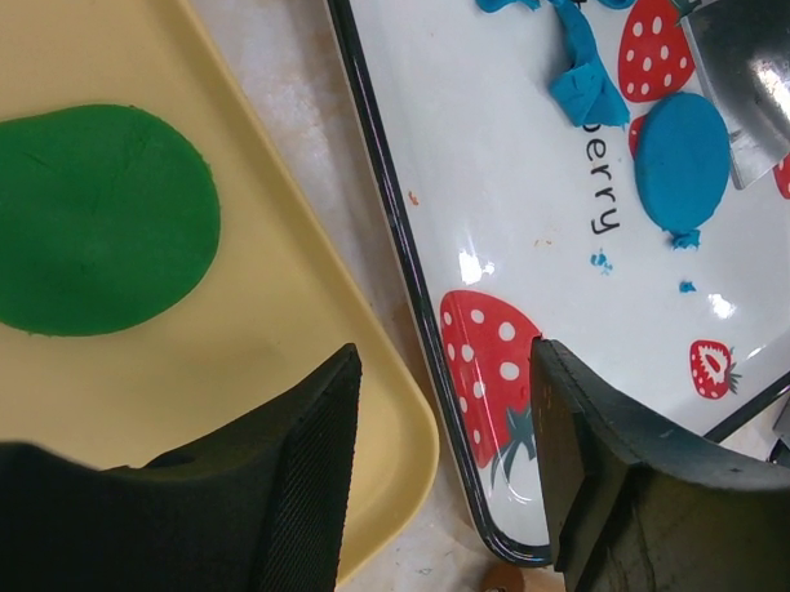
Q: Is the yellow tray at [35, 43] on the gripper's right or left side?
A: Left.
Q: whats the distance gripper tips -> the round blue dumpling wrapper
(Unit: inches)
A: ~6.6 inches.
